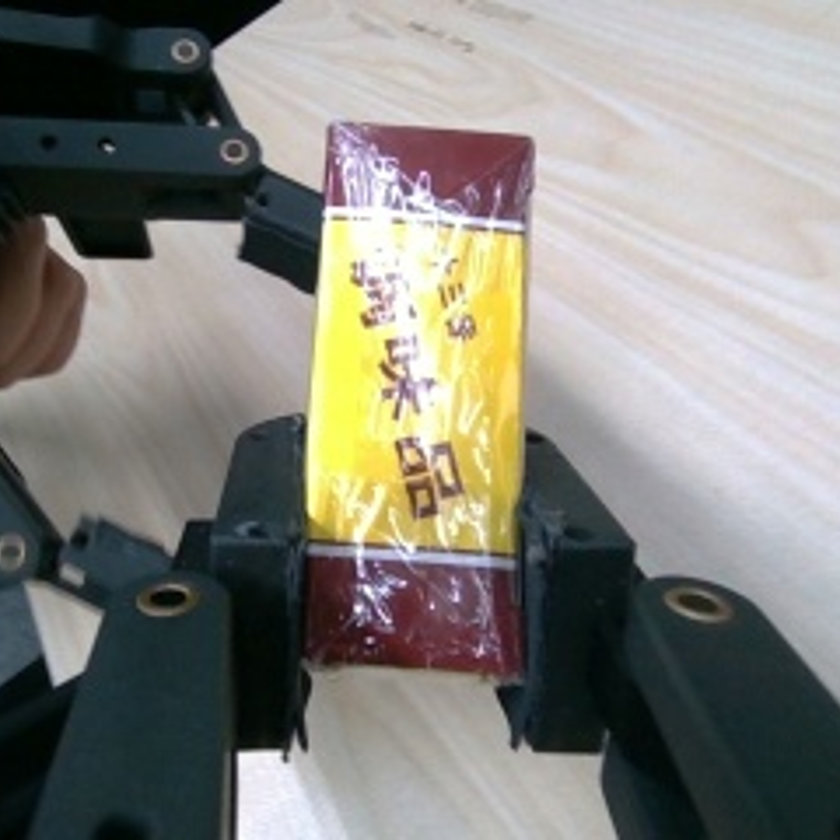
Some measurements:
object width the yellow-and-red packet (millimetres)	24
